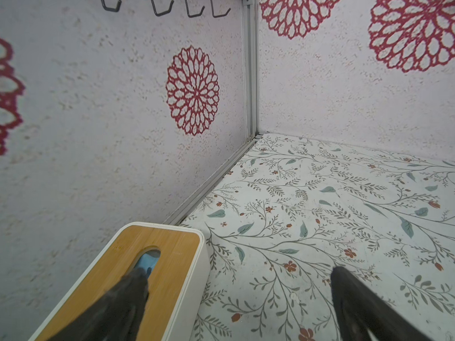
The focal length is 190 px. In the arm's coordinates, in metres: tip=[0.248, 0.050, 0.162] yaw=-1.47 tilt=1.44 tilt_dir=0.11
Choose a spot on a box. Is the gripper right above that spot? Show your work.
Box: pixel (174, 245)
Spot straight below the gripper: below the picture
Gap right in the picture ≈ -0.089 m
Gap up in the picture ≈ 0.097 m
Picture right, in the arm's axes = (cos(yaw), sin(yaw)) = (cos(-1.47), sin(-1.47)) = (0.101, -0.995)
Picture up, in the arm's axes = (-sin(yaw), cos(yaw)) = (0.995, 0.101)
Move = gap right · picture right + gap up · picture up = -0.089 · (0.101, -0.995) + 0.097 · (0.995, 0.101) = (0.088, 0.098) m
Target = tip + move = (0.248, 0.050) + (0.088, 0.098) = (0.336, 0.148) m
Distance to move = √(0.088² + 0.098²) = 0.132 m
Lined up (within 0.02 m)? 0.132 ≥ 0.02, so no
